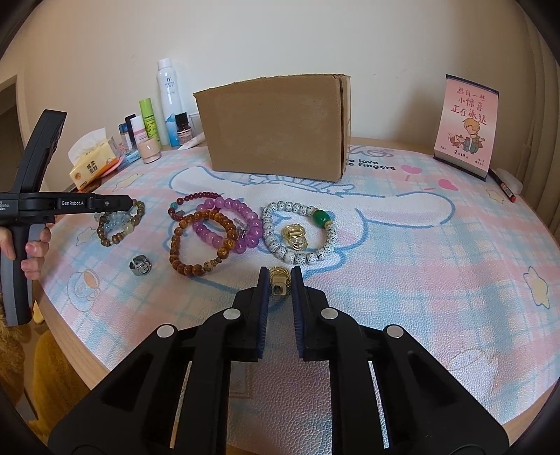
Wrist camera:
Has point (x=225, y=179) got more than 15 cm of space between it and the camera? Yes.
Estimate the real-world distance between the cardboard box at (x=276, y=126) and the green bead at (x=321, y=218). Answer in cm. Roughly 11.3 cm.
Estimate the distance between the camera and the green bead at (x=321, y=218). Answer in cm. Roughly 16.9 cm.
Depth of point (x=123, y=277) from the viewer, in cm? Roughly 14.0 cm.
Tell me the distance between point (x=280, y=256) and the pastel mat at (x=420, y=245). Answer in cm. Roughly 11.1 cm.
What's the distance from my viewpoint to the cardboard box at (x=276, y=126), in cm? Roughly 21.2 cm.
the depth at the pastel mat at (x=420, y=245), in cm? Roughly 14.3 cm.
